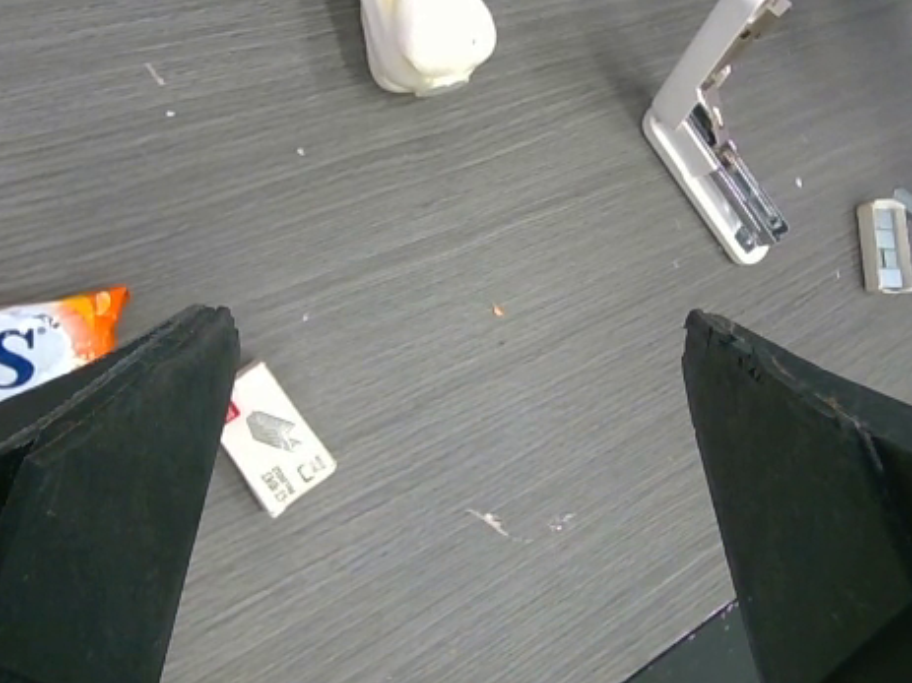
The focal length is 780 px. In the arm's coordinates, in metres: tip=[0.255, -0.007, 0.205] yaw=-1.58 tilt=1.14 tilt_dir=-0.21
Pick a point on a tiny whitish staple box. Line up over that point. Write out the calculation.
Tiny whitish staple box: pixel (282, 459)
Where the gripper would land: (273, 368)
Offset right in the picture ≈ 0.003 m
Offset up in the picture ≈ -0.037 m
Picture right, in the arm's axes = (cos(yaw), sin(yaw)) = (cos(-1.58), sin(-1.58)) = (-0.009, -1.000)
Picture up, in the arm's axes = (-sin(yaw), cos(yaw)) = (1.000, -0.009)
Move = offset right × picture right + offset up × picture up = 0.003 × (-0.009, -1.000) + (-0.037) × (1.000, -0.009) = (-0.037, -0.003) m
New position = tip + move = (0.255, -0.007) + (-0.037, -0.003) = (0.218, -0.010) m
Distance to move = √((-0.037)² + (-0.003)²) = 0.037 m
Already lined up (within 0.02 m)? 0.037 ≥ 0.02, so no
